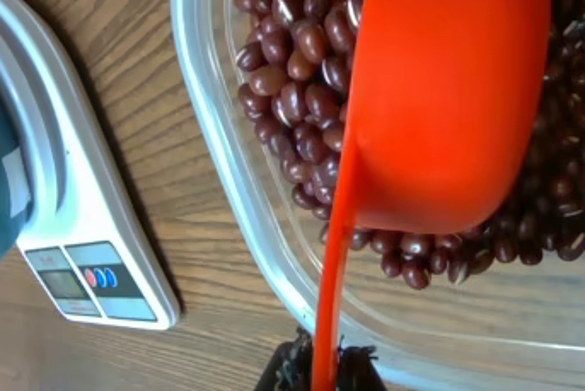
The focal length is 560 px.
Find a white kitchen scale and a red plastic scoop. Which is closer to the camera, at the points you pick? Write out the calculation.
White kitchen scale: pixel (84, 243), depth ≈ 32.4 cm
Red plastic scoop: pixel (451, 50), depth ≈ 8.9 cm
Comparison: 8.9 < 32.4
Answer: red plastic scoop
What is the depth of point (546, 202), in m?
0.12
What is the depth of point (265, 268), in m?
0.13
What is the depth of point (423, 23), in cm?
8.9
